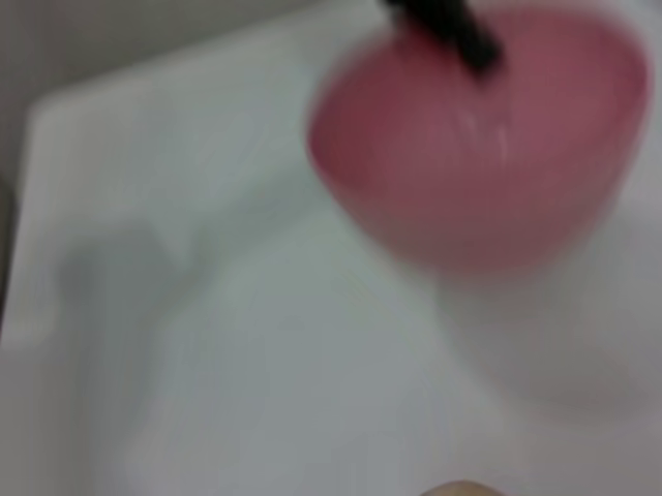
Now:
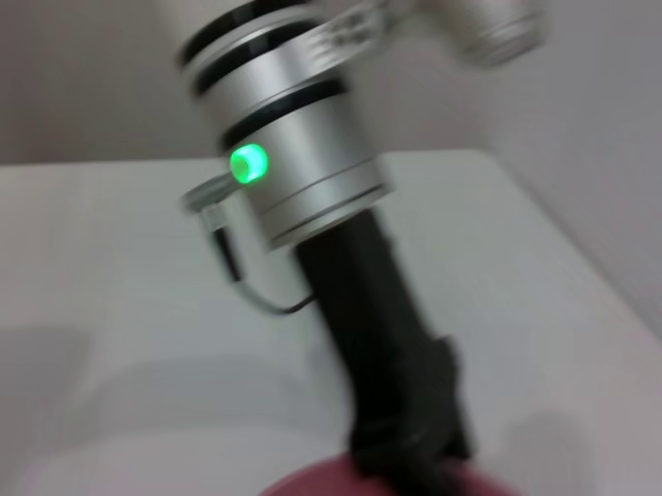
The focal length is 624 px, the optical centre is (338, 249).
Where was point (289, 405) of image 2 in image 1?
[371, 286]
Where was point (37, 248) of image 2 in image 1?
[115, 208]
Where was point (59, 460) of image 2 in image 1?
[178, 370]
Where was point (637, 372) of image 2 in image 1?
out of view
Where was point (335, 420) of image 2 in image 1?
[418, 289]
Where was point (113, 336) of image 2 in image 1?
[199, 264]
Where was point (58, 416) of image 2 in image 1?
[168, 337]
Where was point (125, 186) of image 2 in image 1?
[179, 138]
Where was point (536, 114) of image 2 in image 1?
out of view
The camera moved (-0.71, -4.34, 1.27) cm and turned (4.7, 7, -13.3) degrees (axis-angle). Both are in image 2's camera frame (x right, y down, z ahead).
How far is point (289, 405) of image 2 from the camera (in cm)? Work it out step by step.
Same point in image 1: (371, 286)
Lens distortion: small
Without the rotation = (371, 286) rotated by (-4.7, -7, 13.3) degrees = (280, 335)
Disparity in y = 335 − 405 = -70 px
Pixels from centre = 335 − 249 = 86 px
Depth = (focal length × move down − pixels from centre × move ahead) / disparity = (624 × (-4.34) − 86 × 1.27) / (-70) = (-2708.16 − 109.22) / (-70) = -2817.38 / (-70) = 40.2 cm
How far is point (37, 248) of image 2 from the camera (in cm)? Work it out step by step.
Same point in image 1: (115, 208)
Lens distortion: small
Without the rotation = (115, 208) rotated by (-4.7, -7, 13.3) degrees = (37, 196)
Disparity in y = 196 − 248 = -52 px
Pixels from centre = 196 − 249 = -53 px
Depth = (focal length × move down − pixels from centre × move ahead) / disparity = (624 × (-4.34) − (-53) × 1.27) / (-52) = (-2708.16 − (-67.31)) / (-52) = -2640.85 / (-52) = 50.8 cm
